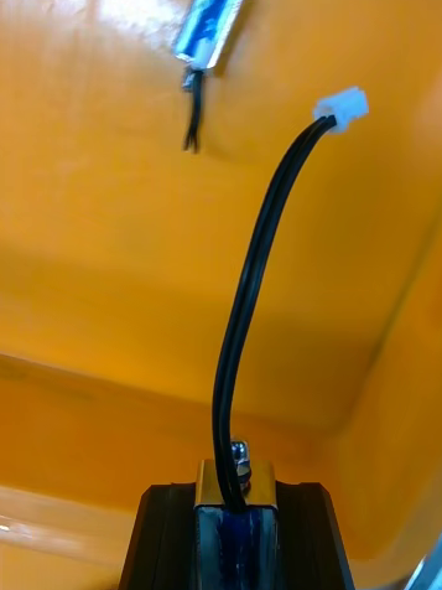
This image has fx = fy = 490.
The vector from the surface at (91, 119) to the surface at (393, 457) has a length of 177 millimeters.
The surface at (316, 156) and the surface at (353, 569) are 159 millimeters apart.
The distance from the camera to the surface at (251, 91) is 179 millimeters.
